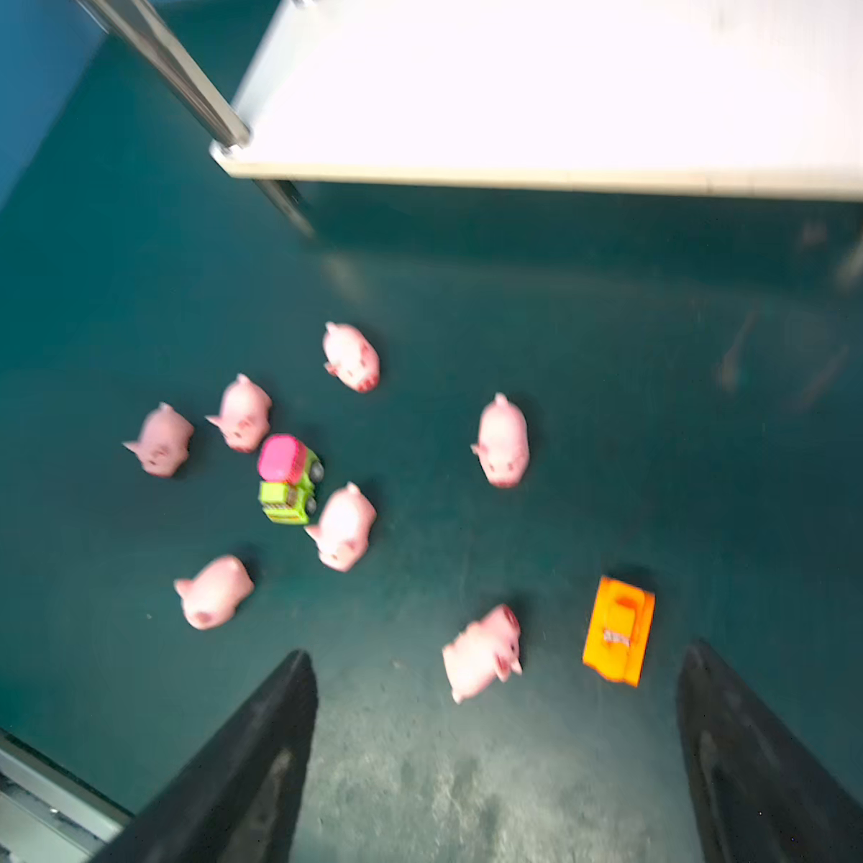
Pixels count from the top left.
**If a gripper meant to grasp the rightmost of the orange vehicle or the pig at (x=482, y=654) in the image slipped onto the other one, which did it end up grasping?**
The pig.

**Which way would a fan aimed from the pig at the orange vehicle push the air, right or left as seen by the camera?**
Right.

